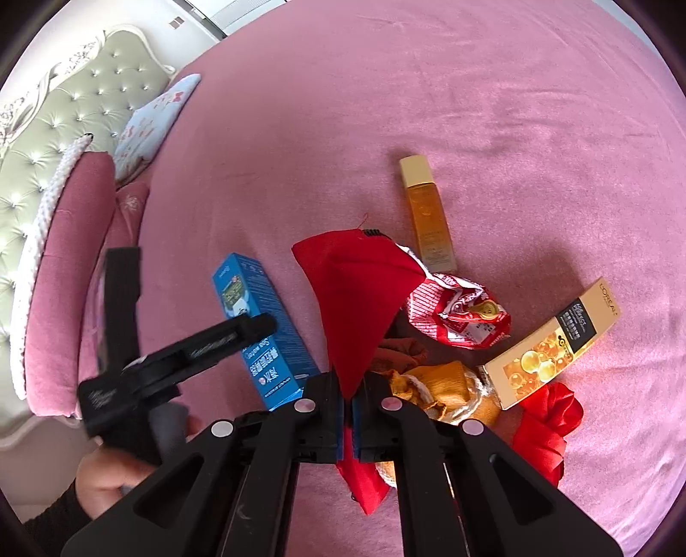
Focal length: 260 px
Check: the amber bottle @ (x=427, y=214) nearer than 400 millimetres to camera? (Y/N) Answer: Y
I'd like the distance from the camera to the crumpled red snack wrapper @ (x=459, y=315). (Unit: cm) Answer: 16.4 centimetres, roughly.
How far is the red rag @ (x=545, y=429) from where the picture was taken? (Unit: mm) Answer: I'd say 122 millimetres.
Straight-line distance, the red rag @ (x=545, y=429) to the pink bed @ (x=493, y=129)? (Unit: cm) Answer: I get 28.1 centimetres.
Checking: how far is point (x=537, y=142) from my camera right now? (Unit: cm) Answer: About 18.4 centimetres from the camera.
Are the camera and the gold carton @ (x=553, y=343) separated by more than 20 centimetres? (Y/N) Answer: N
